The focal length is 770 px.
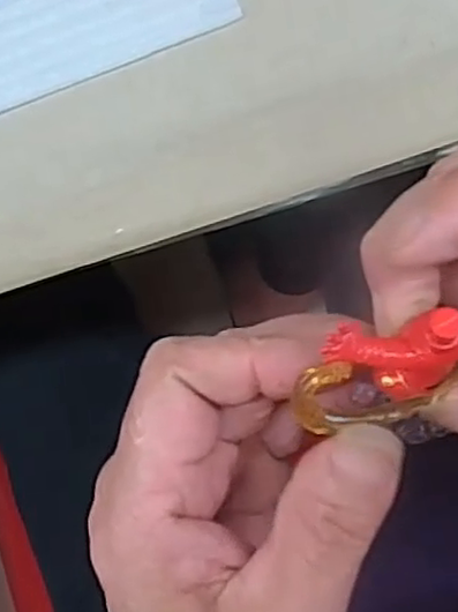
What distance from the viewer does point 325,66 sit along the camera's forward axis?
10.72 inches

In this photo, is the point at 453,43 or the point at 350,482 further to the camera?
the point at 453,43

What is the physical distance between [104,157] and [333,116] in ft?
0.279

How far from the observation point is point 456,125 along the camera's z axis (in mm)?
275

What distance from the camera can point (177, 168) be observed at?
11.02 inches

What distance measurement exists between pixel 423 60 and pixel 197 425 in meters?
0.162

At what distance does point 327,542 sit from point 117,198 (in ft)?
0.505

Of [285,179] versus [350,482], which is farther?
[285,179]

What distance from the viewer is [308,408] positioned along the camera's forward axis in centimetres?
18.4

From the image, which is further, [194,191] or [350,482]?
[194,191]

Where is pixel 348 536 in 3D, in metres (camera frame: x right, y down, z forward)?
(0.026, 0.050, 0.175)

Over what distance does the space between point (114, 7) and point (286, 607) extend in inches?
8.29

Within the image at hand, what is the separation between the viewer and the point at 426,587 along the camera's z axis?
27.7 centimetres

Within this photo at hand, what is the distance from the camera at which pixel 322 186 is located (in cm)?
28.3

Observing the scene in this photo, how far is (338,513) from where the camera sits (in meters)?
0.174

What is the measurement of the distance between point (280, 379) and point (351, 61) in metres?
0.138

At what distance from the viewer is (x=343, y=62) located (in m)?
0.272

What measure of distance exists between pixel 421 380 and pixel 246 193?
0.397ft

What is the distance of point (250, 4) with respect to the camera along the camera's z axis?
0.272 meters

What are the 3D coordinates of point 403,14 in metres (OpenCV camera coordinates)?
(0.061, -0.103, 0.268)

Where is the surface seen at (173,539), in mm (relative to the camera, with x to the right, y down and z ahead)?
(-13, 53, 181)
